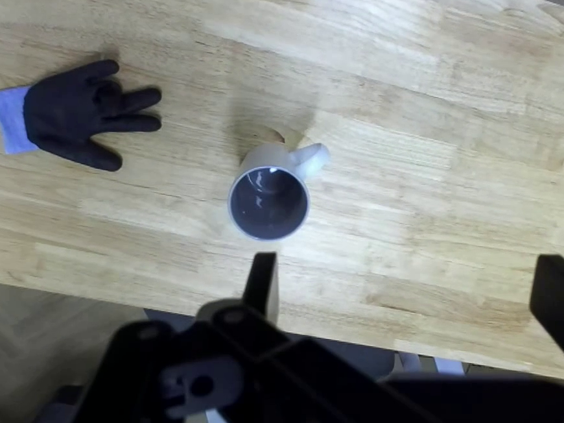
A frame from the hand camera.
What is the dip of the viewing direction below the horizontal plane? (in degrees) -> 69
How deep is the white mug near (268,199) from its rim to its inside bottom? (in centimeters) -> 12.1
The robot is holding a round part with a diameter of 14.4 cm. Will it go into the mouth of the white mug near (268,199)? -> no
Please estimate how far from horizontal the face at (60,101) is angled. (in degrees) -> 3
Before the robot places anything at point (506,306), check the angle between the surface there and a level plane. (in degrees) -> 0
